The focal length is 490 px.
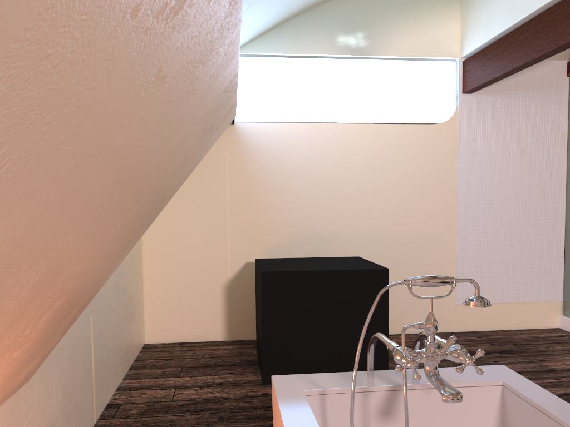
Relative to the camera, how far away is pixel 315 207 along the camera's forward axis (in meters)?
4.38

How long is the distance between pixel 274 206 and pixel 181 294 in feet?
3.70

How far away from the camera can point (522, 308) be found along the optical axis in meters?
4.68

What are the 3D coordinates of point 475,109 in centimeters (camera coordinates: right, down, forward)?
(174, -113, 450)

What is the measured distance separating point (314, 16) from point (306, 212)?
5.68ft

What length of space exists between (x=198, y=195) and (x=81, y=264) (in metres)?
3.13

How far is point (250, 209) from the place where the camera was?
14.2 ft

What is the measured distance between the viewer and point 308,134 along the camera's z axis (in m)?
4.35

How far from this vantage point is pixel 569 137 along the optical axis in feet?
15.0

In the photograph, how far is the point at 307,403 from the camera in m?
1.39

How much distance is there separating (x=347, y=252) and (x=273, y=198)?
0.82 metres

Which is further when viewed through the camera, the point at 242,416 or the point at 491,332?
the point at 491,332

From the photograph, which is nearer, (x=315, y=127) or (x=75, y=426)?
(x=75, y=426)

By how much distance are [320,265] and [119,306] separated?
1.43 m

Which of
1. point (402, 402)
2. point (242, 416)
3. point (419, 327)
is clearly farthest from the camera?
point (242, 416)

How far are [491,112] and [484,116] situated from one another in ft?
0.24

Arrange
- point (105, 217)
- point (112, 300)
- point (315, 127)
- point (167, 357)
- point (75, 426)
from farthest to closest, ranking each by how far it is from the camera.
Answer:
1. point (315, 127)
2. point (167, 357)
3. point (112, 300)
4. point (75, 426)
5. point (105, 217)

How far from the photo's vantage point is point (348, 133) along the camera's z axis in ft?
14.4

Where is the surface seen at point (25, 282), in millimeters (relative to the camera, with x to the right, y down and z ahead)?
(-437, 83, 832)

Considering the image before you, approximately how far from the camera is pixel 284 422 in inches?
50.4

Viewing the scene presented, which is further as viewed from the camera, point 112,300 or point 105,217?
point 112,300

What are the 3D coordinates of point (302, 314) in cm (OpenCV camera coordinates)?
(12, 55, 331)

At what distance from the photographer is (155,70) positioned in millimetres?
673
